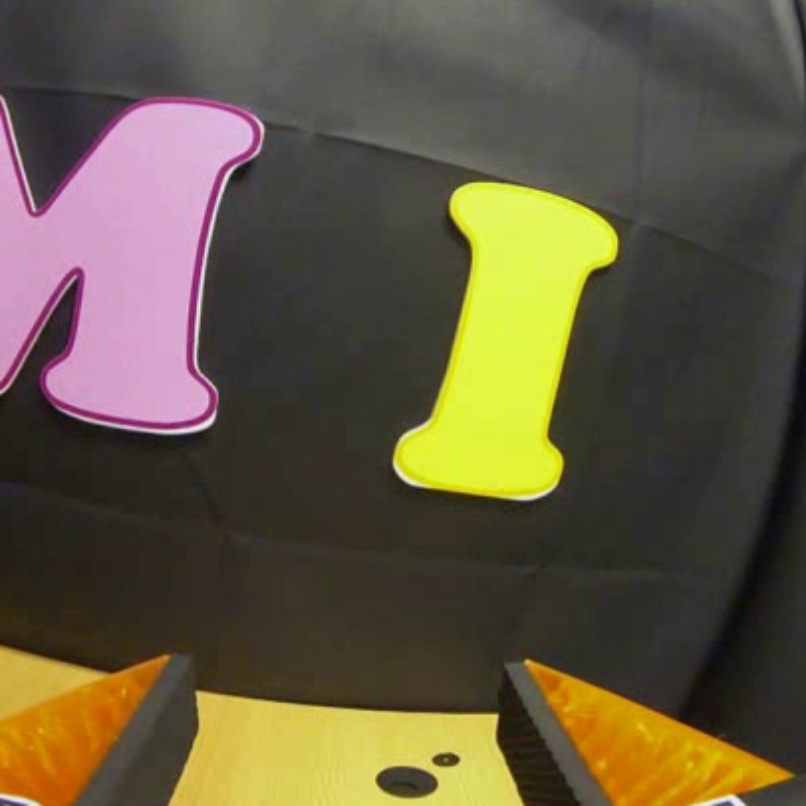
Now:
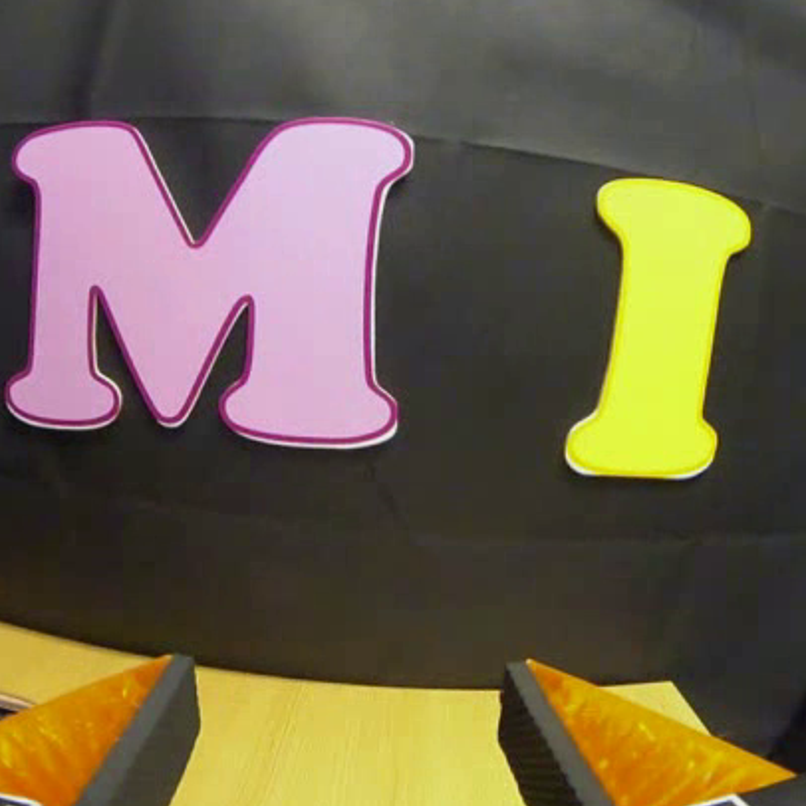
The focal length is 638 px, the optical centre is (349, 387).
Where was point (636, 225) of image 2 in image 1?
[489, 230]
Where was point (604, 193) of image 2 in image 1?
[459, 195]
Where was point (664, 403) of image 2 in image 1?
[505, 419]
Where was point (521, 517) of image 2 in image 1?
[346, 526]
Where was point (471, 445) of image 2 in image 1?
[295, 444]
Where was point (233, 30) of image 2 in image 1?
[117, 9]
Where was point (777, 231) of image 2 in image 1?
[647, 250]
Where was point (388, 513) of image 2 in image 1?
[207, 508]
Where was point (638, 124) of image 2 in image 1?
[511, 130]
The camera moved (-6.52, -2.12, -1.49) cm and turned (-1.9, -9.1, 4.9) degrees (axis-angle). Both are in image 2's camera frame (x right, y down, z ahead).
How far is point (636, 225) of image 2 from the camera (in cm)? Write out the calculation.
In image 1: (489, 230)
Lens distortion: too large to triangulate
Depth by eye ≈ 50.8 cm
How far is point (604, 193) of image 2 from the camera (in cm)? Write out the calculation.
In image 1: (459, 195)
Lens distortion: too large to triangulate
Depth by eye ≈ 50.6 cm
